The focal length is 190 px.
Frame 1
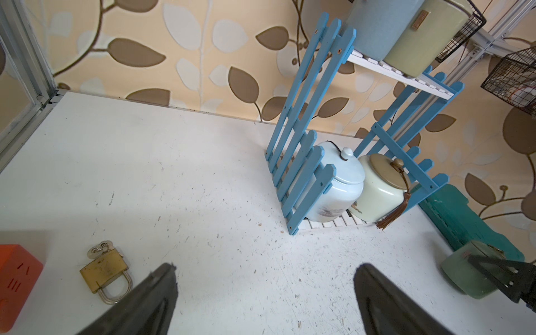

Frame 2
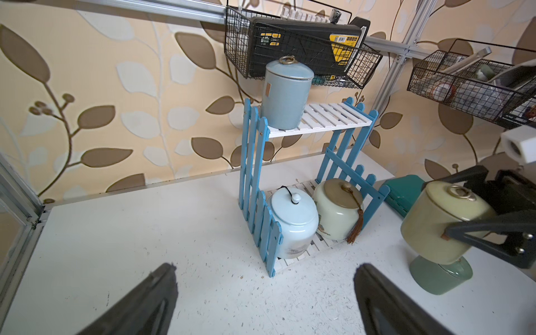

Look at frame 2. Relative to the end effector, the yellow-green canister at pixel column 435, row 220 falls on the right.
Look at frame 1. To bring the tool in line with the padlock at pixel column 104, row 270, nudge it left.
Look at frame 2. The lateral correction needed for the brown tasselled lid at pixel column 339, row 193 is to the right.
